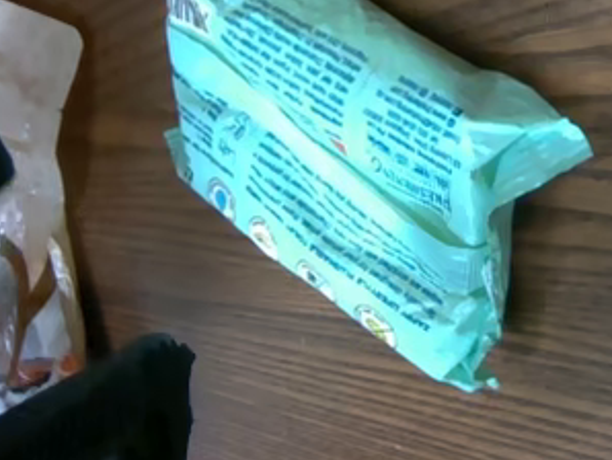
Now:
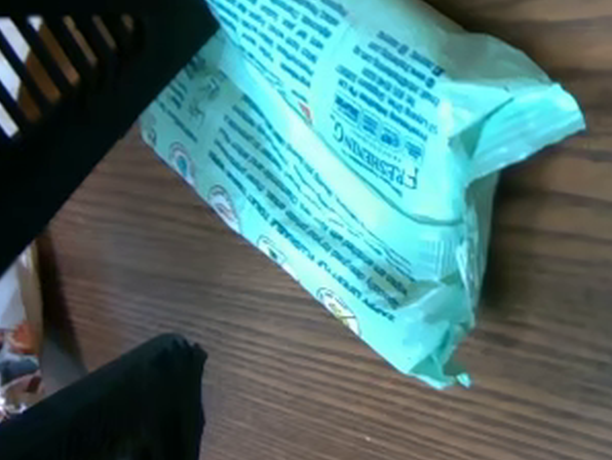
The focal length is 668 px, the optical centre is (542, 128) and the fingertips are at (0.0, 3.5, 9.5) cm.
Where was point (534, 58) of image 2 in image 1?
[538, 90]
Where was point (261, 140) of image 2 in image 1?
[290, 173]
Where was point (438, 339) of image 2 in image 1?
[467, 348]
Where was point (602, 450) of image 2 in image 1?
out of view
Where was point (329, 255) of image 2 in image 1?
[367, 273]
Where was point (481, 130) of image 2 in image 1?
[499, 162]
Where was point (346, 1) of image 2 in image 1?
[365, 47]
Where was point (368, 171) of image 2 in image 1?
[405, 195]
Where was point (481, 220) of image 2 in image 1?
[502, 241]
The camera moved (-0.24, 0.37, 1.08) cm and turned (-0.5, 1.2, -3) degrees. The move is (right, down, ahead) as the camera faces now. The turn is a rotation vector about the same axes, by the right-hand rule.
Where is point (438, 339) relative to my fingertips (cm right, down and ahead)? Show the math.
In image 1: (467, 348)
Lens distortion: small
Without the rotation = (467, 348) rotated by (0.5, -1.2, 3) degrees = (442, 338)
Disparity in x = 442 - 438 = 4 px, too small to triangulate
Depth by eye: about 13.5 cm
Right of the camera = (x - centre x) * depth / focal length = (438 - 542) * 13.5 / 668 = -2.1 cm
Down from the camera = (y - centre y) * depth / focal length = (339 - 128) * 13.5 / 668 = 4.3 cm
From the fingertips = (right, down, depth) - fingertips = (-2.1, 4.3, 13.5) - (0.0, 3.5, 9.5) = (-2.1, 0.8, 4.0) cm
If I closed now, would that point be between the fingertips? no
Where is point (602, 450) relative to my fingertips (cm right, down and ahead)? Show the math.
In image 1: out of view, so can't triangulate
Depth by eye: about 14.8 cm
Right of the camera = (x - centre x) * depth / focal length = (602 - 542) * 14.8 / 668 = 1.3 cm
Down from the camera = (y - centre y) * depth / focal length = (450 - 128) * 14.8 / 668 = 7.1 cm
From the fingertips = (right, down, depth) - fingertips = (1.3, 7.1, 14.8) - (0.0, 3.5, 9.5) = (1.3, 3.6, 5.3) cm
If I closed now, would that point be between the fingertips? no
